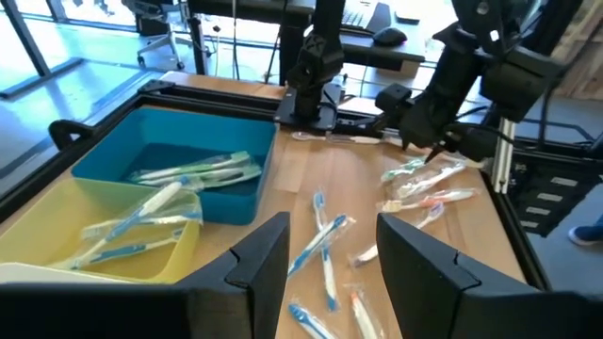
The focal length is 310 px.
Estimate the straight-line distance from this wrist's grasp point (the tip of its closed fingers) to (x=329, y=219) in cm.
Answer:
35.5

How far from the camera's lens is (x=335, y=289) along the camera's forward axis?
37.4cm

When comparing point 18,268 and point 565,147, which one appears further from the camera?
point 565,147

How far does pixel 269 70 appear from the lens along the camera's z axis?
2707 mm

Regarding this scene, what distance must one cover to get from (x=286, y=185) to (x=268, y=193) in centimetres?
3.7

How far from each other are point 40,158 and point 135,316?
2.253m

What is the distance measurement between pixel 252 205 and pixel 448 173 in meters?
0.368

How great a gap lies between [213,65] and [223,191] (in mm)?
2271

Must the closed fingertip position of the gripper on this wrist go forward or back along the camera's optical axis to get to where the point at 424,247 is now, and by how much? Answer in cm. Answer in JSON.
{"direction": "back", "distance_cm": 3.3}

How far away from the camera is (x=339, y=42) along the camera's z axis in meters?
0.554

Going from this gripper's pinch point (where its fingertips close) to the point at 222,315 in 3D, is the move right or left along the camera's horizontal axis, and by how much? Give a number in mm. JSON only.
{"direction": "left", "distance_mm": 22}

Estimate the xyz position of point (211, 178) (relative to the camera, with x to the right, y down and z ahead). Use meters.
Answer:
(-0.149, 0.010, 0.491)

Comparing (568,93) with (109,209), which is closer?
(109,209)

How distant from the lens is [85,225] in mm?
411

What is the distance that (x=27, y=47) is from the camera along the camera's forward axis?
2.275 metres

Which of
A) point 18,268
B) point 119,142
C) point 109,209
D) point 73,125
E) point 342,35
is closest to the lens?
point 18,268

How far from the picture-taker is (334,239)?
16.93 inches

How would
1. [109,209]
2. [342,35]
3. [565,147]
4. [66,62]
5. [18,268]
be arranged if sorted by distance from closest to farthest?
[18,268]
[109,209]
[565,147]
[342,35]
[66,62]

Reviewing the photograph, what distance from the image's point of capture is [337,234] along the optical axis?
433 millimetres

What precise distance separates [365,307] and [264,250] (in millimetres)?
328

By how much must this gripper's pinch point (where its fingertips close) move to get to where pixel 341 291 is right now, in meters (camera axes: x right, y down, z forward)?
(0.036, 0.127, 0.263)

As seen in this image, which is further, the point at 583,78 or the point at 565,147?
the point at 583,78

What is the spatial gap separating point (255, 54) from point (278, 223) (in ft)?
10.613

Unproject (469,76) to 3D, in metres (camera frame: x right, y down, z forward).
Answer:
(0.220, -0.127, 0.402)

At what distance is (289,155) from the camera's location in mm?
572

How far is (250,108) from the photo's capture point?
2.171ft

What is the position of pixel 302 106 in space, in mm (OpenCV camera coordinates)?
(-3, -135, 626)
